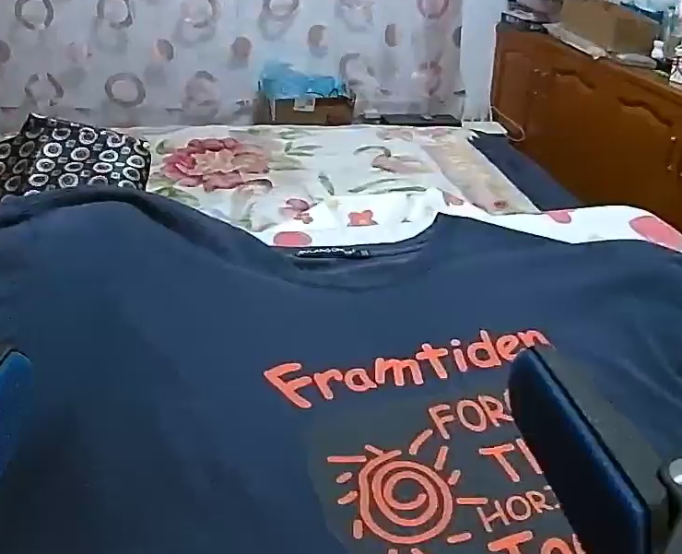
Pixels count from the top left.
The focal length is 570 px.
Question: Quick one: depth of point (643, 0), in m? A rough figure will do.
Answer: Around 1.71 metres

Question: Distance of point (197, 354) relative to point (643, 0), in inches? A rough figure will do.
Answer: Around 83 inches

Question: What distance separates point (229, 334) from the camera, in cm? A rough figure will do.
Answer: Around 34 centimetres

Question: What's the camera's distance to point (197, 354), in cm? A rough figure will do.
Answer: Around 32 centimetres

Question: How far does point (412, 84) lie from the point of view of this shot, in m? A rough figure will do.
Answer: Around 2.19 metres

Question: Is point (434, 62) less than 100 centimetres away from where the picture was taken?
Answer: No

